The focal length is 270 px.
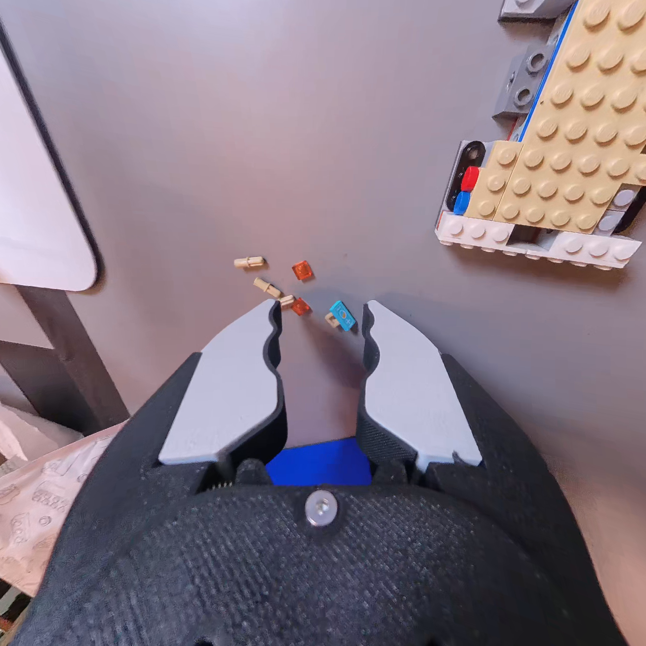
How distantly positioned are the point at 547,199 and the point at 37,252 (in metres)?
0.278

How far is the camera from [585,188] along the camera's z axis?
89 mm

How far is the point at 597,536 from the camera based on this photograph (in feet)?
0.650

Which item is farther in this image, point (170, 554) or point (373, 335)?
point (373, 335)

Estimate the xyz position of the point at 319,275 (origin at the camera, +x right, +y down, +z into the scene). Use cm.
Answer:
(-0.2, -2.6, 14.7)

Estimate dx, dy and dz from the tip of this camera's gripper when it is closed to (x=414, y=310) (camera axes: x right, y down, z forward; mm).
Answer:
(49, 2, 0)

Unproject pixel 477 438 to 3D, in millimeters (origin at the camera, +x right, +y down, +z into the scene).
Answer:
(38, 28, 67)

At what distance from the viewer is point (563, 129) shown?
0.084 m

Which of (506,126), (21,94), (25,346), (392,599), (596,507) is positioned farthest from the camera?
(25,346)

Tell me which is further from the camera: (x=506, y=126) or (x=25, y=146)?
(x=25, y=146)

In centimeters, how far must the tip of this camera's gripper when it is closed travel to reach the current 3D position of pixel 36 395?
34.3

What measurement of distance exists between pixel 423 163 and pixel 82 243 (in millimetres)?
198

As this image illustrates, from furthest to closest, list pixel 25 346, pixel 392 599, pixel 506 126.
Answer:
pixel 25 346 → pixel 506 126 → pixel 392 599

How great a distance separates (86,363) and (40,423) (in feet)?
0.322

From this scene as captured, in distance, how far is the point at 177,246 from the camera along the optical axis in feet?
0.517

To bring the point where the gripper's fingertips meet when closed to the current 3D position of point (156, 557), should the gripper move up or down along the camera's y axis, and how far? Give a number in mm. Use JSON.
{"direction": "down", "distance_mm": 47}

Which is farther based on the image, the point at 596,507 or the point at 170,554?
the point at 596,507

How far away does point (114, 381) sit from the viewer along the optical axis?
0.241 meters

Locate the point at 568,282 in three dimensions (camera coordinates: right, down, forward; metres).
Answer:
(0.110, -0.018, 0.121)

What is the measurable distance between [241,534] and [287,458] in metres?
0.187

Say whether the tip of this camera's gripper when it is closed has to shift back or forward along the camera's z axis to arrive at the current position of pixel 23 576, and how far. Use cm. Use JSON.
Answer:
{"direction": "forward", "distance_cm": 10.4}

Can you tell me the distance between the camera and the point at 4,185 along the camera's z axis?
158 millimetres

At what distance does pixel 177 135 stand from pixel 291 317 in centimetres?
10.5

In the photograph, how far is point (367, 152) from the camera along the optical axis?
0.114 meters

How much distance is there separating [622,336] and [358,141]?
0.151 m

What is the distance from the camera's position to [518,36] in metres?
0.089

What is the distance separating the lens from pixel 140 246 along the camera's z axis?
0.535ft
